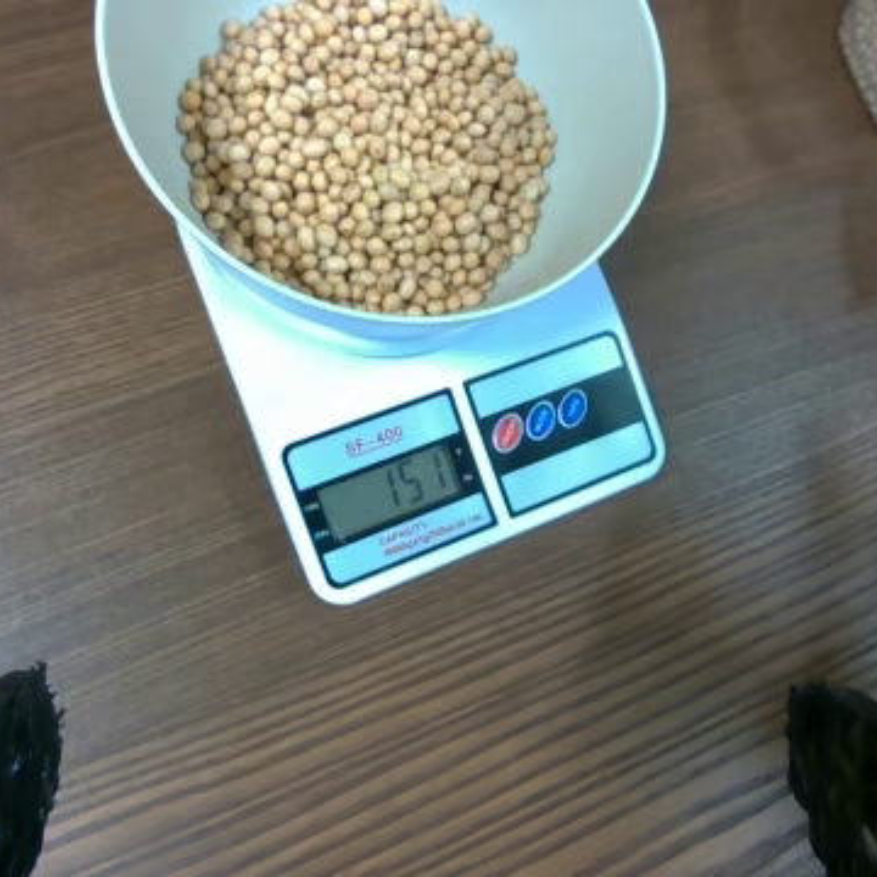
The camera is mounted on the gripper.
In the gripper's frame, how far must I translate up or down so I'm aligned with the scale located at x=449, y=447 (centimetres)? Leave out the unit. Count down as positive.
6.2
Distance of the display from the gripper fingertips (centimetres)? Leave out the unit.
20.2
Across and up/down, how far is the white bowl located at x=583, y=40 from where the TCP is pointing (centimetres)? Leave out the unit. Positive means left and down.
(-4.9, -7.7)
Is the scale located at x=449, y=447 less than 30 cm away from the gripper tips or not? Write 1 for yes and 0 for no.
1
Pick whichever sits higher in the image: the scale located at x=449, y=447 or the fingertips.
the scale located at x=449, y=447
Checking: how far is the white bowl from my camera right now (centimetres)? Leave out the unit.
27.5
